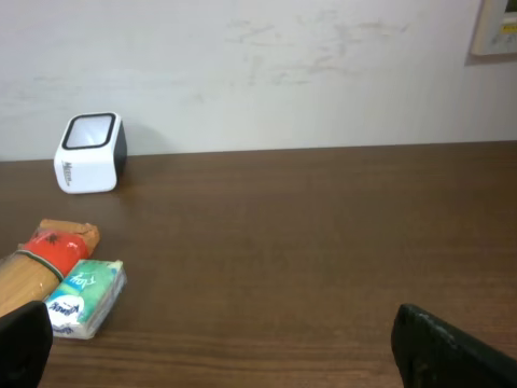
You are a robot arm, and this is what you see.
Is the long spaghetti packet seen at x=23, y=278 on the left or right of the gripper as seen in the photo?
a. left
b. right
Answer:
a.
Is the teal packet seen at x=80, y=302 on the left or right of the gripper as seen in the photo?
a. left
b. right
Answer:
a.
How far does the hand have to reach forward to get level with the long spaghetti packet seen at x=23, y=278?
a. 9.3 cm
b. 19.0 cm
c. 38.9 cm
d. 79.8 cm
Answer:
b.
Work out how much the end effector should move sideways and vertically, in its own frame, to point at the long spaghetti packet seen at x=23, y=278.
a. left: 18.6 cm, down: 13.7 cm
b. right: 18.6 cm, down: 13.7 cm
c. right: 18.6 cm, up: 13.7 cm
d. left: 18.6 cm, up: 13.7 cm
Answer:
a.
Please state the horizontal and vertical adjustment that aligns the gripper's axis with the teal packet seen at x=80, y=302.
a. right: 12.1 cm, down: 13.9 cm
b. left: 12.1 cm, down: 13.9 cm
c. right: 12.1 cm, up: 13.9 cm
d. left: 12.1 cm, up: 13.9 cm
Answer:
b.
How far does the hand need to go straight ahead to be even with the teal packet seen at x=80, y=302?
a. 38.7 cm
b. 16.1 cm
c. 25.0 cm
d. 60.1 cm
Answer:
b.
